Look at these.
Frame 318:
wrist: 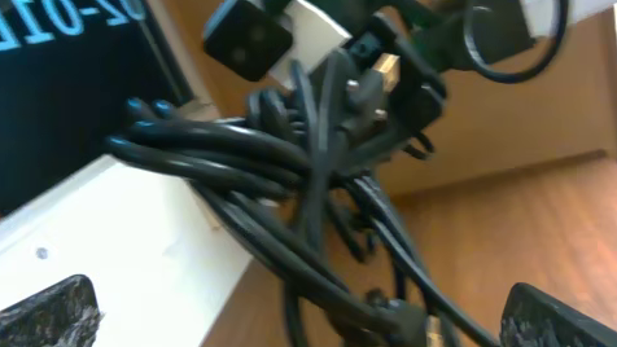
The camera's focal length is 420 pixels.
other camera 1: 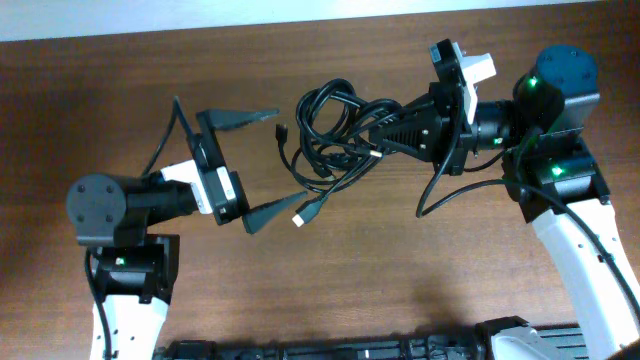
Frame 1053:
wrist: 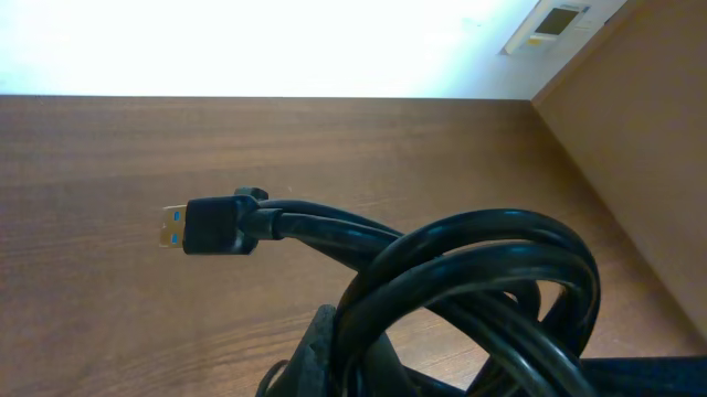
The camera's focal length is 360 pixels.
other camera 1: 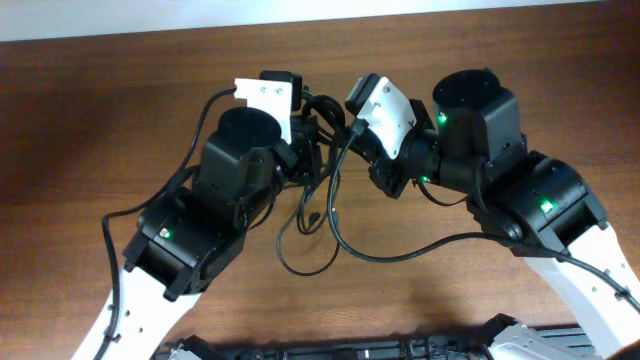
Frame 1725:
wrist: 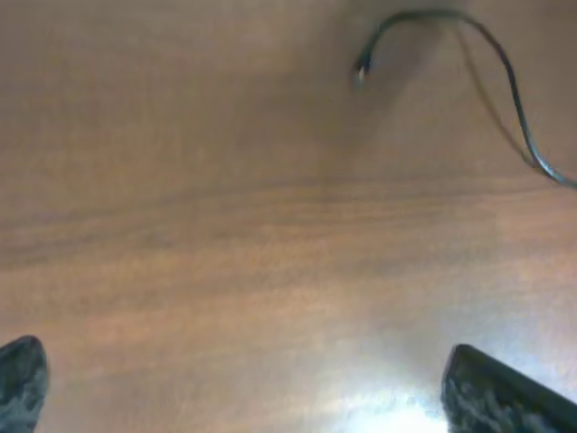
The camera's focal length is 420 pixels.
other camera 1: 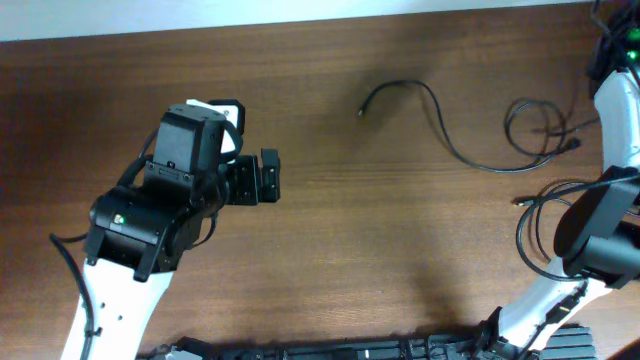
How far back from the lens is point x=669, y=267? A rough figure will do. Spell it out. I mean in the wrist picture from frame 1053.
twenty-nine inches
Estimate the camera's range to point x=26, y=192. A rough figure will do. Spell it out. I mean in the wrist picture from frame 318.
twenty-five inches
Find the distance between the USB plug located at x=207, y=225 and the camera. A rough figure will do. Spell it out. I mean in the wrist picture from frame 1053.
four inches
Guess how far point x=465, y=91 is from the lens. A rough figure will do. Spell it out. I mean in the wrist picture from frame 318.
thirty-five inches
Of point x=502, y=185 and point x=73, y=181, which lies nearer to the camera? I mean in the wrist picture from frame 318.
point x=73, y=181
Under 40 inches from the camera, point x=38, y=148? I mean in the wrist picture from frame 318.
yep
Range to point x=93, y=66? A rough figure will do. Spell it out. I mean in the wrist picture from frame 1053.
nineteen inches
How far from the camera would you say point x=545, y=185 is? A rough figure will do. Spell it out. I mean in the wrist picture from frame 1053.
thirty inches
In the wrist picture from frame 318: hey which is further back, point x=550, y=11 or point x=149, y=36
point x=149, y=36
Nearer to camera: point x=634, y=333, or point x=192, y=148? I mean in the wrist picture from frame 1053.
point x=192, y=148
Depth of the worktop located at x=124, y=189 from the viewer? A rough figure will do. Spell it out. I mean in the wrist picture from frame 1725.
fifteen inches
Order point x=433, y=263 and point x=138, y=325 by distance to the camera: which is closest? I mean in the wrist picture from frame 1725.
point x=138, y=325
